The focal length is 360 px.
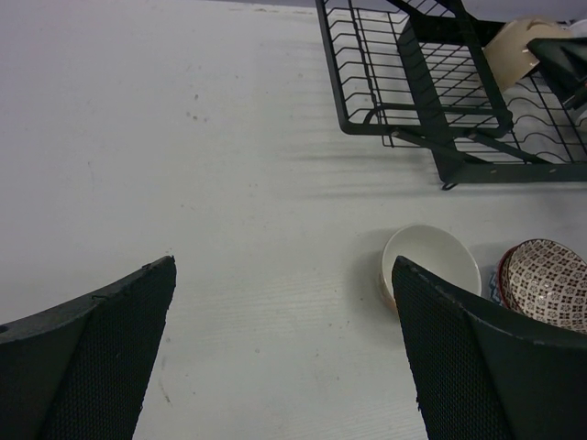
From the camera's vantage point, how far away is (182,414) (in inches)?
13.50

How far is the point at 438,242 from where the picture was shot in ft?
1.36

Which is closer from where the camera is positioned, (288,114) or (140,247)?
(140,247)

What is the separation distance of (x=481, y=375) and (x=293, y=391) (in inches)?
12.80

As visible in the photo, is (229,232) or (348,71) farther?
(348,71)

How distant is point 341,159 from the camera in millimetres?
502

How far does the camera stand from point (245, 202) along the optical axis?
17.61 inches

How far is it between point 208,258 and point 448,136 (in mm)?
309

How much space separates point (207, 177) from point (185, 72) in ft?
0.58

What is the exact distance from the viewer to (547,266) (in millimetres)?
432

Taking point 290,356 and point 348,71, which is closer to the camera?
point 290,356

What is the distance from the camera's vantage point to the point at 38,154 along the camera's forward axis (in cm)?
42.3

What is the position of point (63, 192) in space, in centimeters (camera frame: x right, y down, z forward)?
(-27.3, -3.5, 40.9)

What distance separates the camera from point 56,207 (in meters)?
0.40

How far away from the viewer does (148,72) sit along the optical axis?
50.1 cm

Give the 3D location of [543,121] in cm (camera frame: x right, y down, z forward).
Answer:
(41.3, -17.2, 59.8)

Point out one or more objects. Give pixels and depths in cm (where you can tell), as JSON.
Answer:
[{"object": "white bowl", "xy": [431, 261]}, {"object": "rack", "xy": [413, 101]}, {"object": "patterned bowl", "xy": [550, 284], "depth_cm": 43.5}]
